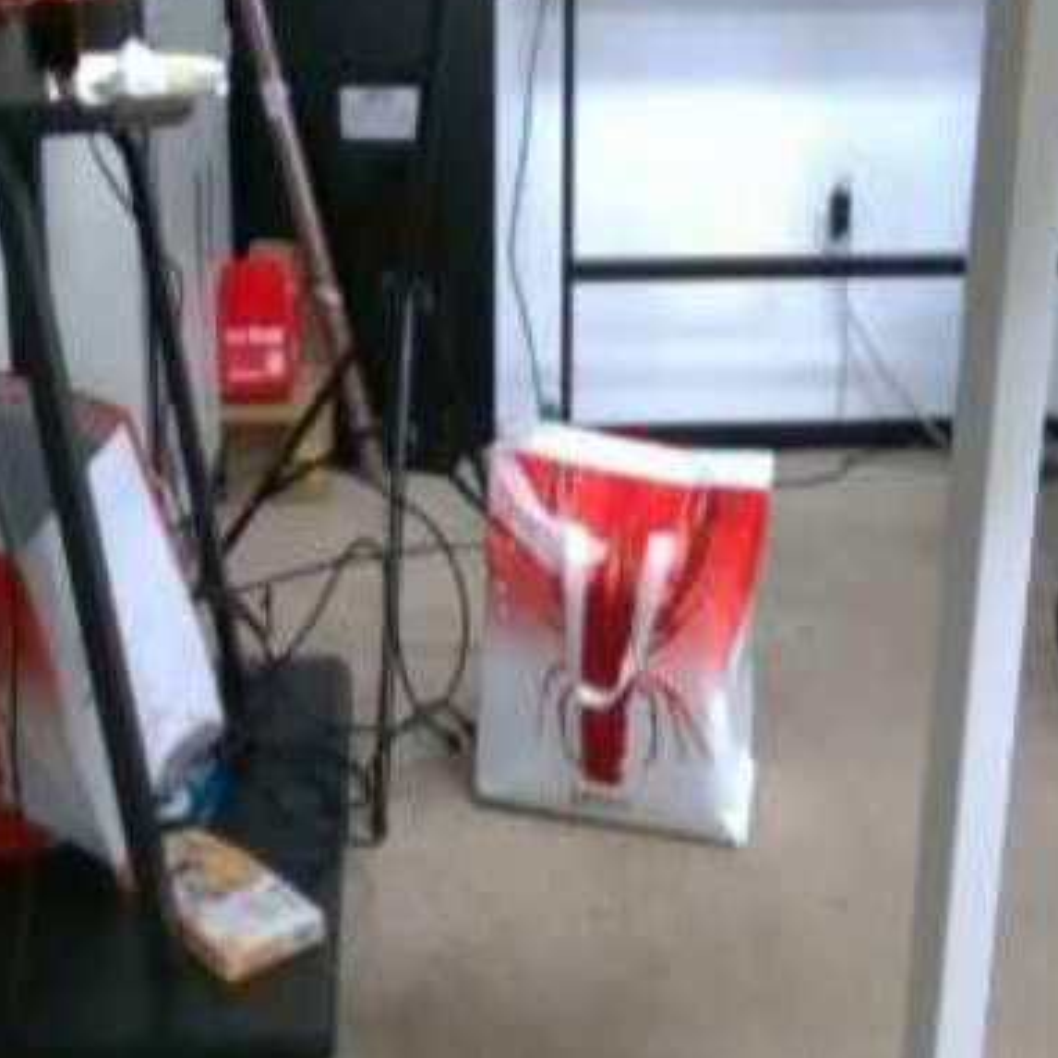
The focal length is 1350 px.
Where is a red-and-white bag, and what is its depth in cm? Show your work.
Location: (624, 635)
Edges: (480, 625), (754, 642)
Size in pixels = sqrt((754 - 480)**2 + (642 - 625)**2) = 275 px
Physical size ~ 29.1 cm
Distance from the camera = focal length * physical size / size in pixels = 1350 * 29.1 / 275 = 142.9 cm
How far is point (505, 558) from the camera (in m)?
1.465
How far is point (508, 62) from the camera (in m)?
2.857
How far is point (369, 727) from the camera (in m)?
1.708
